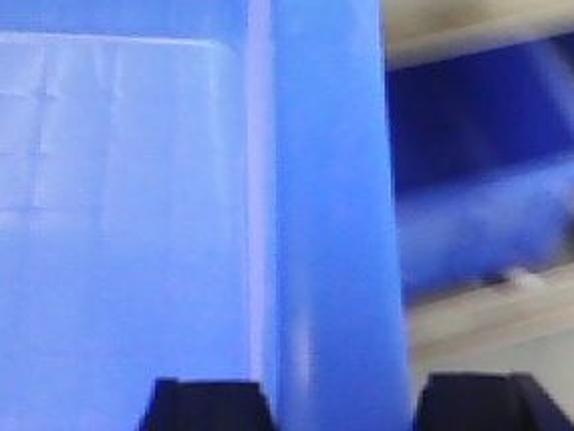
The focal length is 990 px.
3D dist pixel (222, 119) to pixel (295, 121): 17.4 cm
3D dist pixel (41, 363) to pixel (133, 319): 2.8 cm
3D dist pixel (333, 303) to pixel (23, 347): 17.8 cm
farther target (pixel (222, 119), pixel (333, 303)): pixel (222, 119)
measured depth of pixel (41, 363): 28.6 cm
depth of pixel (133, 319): 29.3 cm
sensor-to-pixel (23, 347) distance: 28.8 cm
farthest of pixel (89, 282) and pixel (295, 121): pixel (89, 282)
